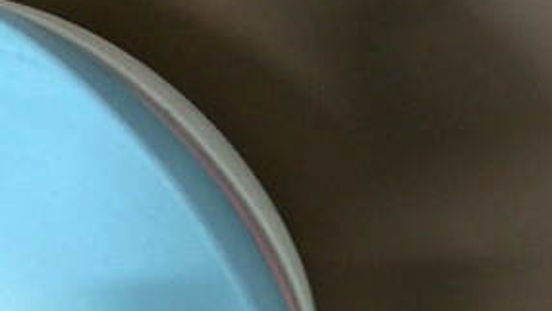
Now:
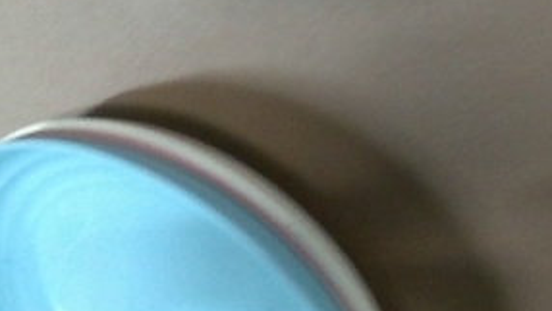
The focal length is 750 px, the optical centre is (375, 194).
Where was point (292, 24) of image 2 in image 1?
out of view
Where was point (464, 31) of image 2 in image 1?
out of view
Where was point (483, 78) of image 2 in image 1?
out of view
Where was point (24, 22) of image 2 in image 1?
out of view
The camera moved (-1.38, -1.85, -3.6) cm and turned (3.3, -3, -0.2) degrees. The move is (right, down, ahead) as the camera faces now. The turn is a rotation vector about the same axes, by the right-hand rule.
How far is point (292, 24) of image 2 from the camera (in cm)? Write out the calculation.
Same point in image 1: out of view, so can't triangulate
Depth by eye ~ 21.9 cm
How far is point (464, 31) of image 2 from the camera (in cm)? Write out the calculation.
Same point in image 1: out of view, so can't triangulate
Depth by eye ~ 20.3 cm
